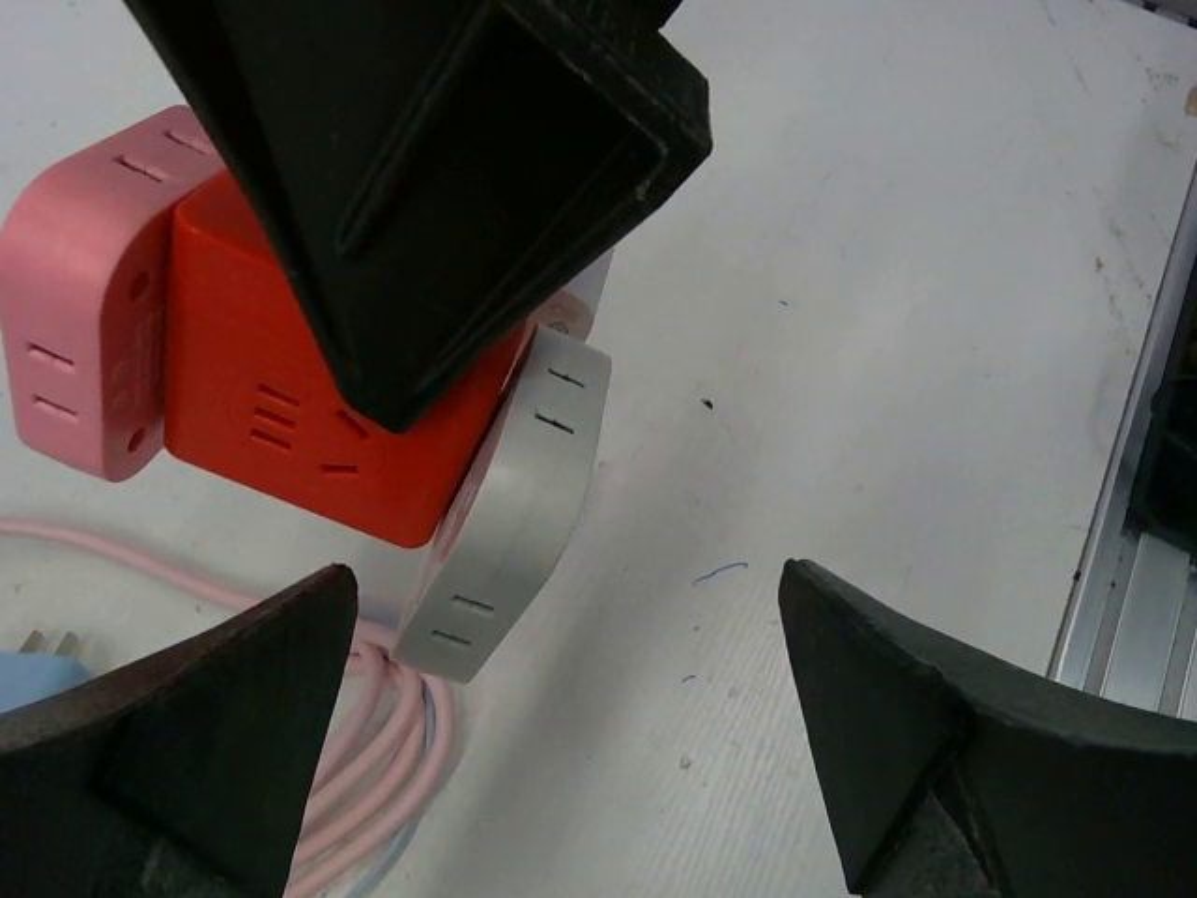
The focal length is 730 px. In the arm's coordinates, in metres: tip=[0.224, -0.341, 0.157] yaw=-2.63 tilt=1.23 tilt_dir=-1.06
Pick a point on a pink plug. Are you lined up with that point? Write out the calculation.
Pink plug: at (85, 234)
Going straight down, the gripper lands at: (570, 575)
Gap right in the image ≈ -0.071 m
Gap up in the image ≈ 0.037 m
Image right, in the arm's axes = (cos(yaw), sin(yaw)) = (cos(-2.63), sin(-2.63)) = (-0.872, -0.490)
Image up, in the arm's axes = (-sin(yaw), cos(yaw)) = (0.490, -0.872)
Move = gap right · image right + gap up · image up = -0.071 · (-0.872, -0.490) + 0.037 · (0.490, -0.872) = (0.080, 0.003) m
Target = tip + move = (0.224, -0.341) + (0.080, 0.003) = (0.304, -0.338) m
Length of the move = √(0.080² + 0.003²) = 0.080 m
Lined up (within 0.02 m)? 0.080 ≥ 0.02, so no
